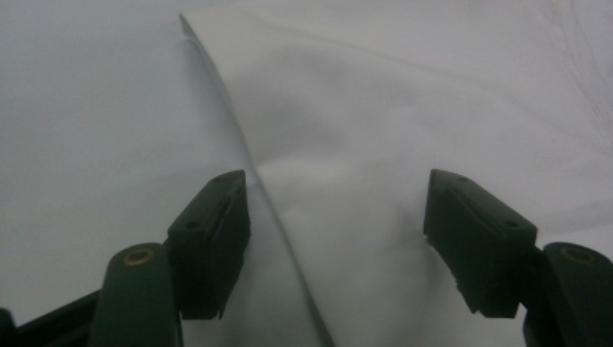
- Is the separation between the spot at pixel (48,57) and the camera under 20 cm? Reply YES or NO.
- YES
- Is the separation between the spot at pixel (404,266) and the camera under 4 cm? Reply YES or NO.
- NO
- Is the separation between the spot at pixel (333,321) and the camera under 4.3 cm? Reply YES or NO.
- NO
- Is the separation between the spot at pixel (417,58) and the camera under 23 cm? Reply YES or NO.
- YES
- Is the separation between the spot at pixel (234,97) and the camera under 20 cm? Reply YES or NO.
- YES
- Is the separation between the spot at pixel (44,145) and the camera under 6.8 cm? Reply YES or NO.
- NO
